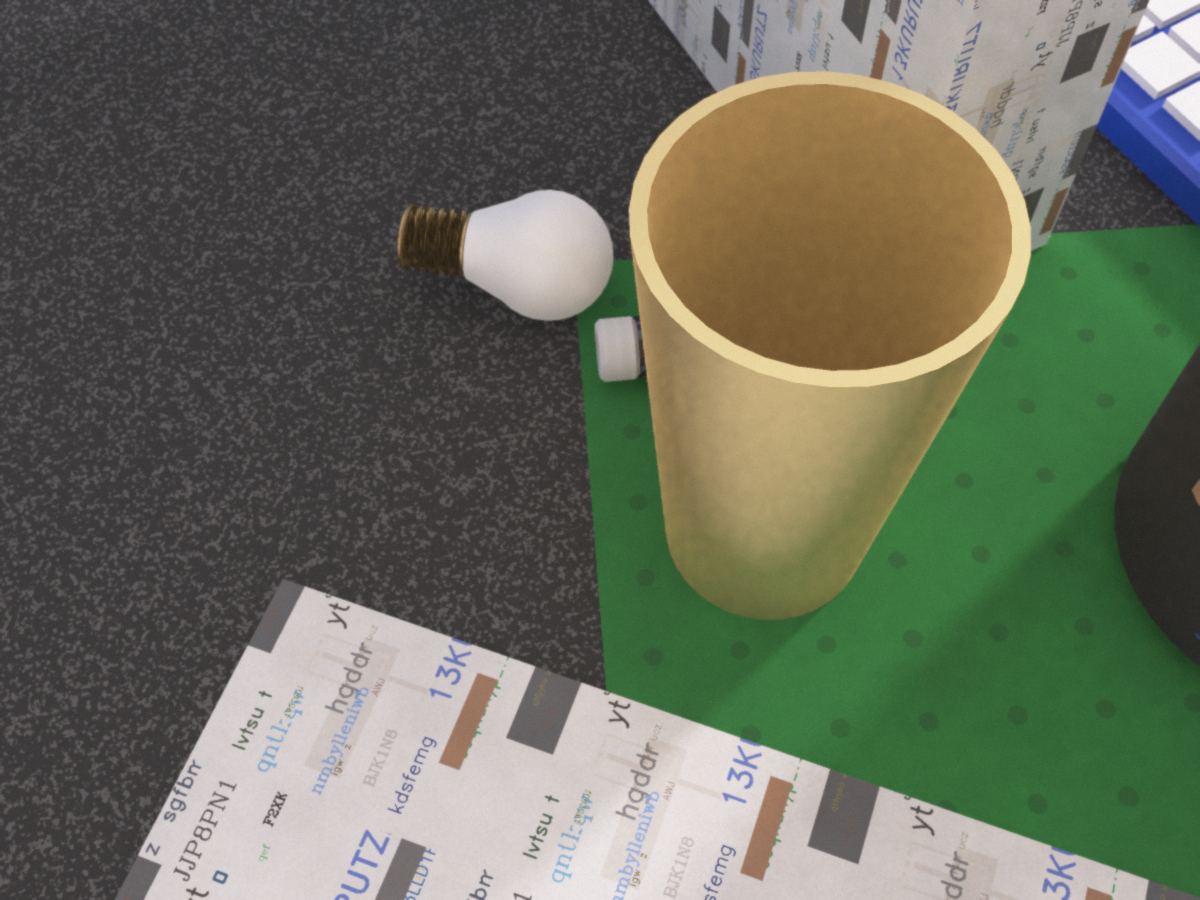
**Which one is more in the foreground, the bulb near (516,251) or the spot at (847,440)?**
spot at (847,440)

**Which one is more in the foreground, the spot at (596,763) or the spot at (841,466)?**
spot at (841,466)

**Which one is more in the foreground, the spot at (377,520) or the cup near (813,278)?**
cup near (813,278)

